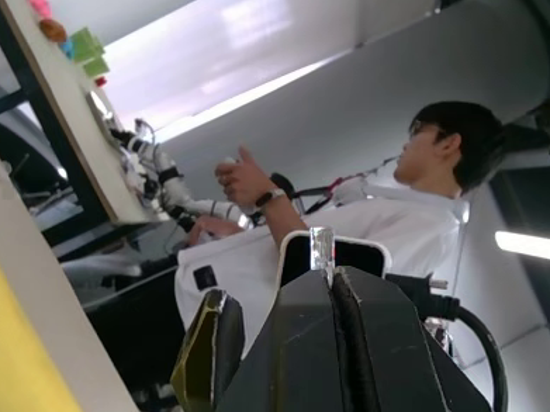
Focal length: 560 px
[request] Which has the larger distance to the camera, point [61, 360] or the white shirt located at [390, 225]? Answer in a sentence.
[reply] Comparing point [61, 360] with the white shirt located at [390, 225], the object at greater depth is the white shirt located at [390, 225].
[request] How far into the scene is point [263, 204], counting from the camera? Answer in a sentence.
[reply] Point [263, 204] is at a depth of 118.4cm.
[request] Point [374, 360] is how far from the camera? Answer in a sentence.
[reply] From where the picture was taken, point [374, 360] is about 6.6cm away.
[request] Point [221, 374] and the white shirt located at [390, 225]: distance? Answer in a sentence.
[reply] The actual distance between point [221, 374] and the white shirt located at [390, 225] is close to 100.1cm.
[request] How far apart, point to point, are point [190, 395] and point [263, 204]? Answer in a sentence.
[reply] The distance separating point [190, 395] and point [263, 204] is roughly 101.7cm.
